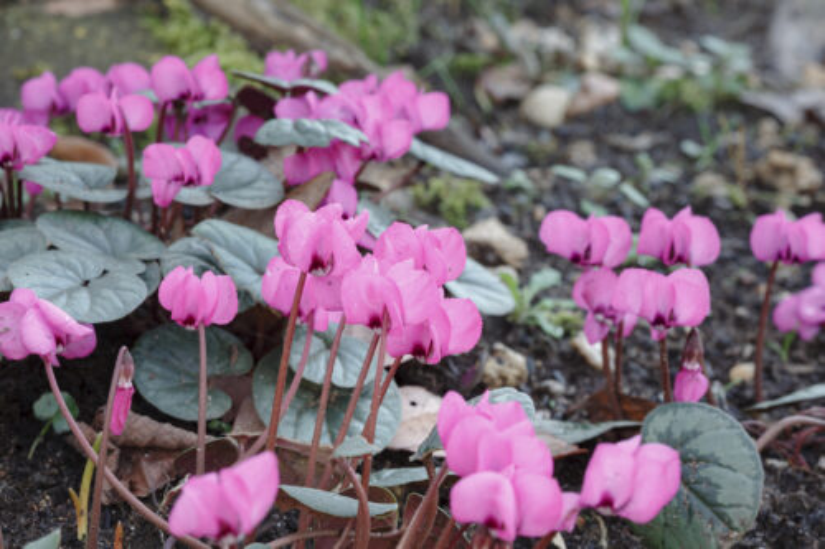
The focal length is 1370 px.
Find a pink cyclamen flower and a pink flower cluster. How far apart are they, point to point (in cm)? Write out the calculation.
Pink cyclamen flower: at (226, 500), depth: about 25.1 cm
Pink flower cluster: at (528, 478), depth: about 26.0 cm
Gap across the image: about 5.6 cm
Depth gap = 26.0 - 25.1 = 0.9 cm
Straight-line distance = sqrt(gap across the image^2 + depth gap^2) = sqrt(5.6^2 + 0.9^2) = 5.7 cm
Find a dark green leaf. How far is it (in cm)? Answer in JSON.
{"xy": [705, 477], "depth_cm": 33.8}
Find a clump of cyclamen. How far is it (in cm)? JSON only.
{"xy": [373, 281], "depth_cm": 28.6}
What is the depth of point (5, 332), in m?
0.311
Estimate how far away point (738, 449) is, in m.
0.335
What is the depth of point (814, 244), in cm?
39.7
